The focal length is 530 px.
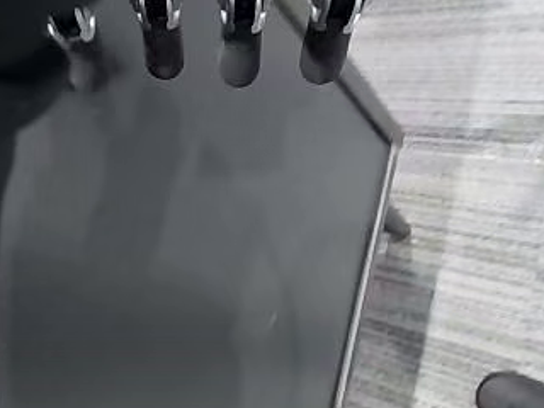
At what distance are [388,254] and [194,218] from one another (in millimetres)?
458

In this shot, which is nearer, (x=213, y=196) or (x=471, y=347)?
(x=213, y=196)

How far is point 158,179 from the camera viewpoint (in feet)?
0.713

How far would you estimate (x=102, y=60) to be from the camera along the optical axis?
0.182m

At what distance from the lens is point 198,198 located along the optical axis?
0.243m

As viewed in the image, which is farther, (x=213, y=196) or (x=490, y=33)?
(x=490, y=33)

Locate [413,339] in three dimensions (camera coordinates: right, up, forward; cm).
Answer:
(15.4, -15.0, 62.2)

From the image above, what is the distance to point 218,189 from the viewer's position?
10.05 inches

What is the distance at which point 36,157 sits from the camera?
164mm

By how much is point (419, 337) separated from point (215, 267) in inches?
16.55

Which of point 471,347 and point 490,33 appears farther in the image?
point 490,33

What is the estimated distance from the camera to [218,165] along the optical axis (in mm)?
252

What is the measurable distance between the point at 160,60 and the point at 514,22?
23.49 inches

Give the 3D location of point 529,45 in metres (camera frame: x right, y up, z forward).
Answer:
(0.286, 0.179, 0.652)

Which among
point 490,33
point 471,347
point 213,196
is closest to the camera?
point 213,196

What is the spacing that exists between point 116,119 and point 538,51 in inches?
23.23

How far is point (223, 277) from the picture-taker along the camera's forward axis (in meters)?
0.272

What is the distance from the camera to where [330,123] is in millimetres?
350

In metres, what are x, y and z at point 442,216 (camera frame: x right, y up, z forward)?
(0.191, -0.015, 0.643)

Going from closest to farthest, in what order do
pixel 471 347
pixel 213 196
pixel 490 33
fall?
1. pixel 213 196
2. pixel 471 347
3. pixel 490 33

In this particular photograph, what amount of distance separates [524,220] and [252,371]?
40.8 centimetres

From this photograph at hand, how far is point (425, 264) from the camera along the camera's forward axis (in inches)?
25.11

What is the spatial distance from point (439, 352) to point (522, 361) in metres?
0.076
